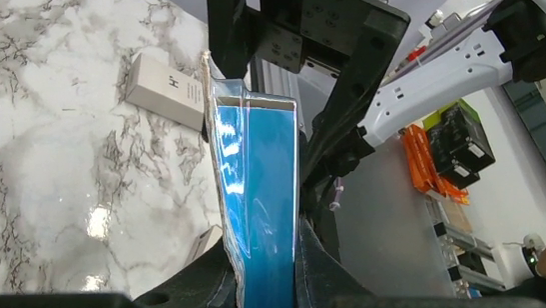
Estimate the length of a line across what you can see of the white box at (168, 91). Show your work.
Real size: about 6.0 cm
Opposite edges: (159, 114), (177, 71)
Apparent size = sqrt((177 - 159)^2 + (114 - 71)^2) = 47 px
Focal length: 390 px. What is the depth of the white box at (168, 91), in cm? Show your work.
Distance = focal length * real size / apparent size = 390 * 6.0 / 47 = 49.8 cm
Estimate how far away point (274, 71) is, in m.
0.757
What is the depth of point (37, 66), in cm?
40.4
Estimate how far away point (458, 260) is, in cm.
90.3
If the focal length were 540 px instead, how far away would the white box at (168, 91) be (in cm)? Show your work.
Distance = focal length * real size / apparent size = 540 * 6.0 / 47 = 68.9 cm
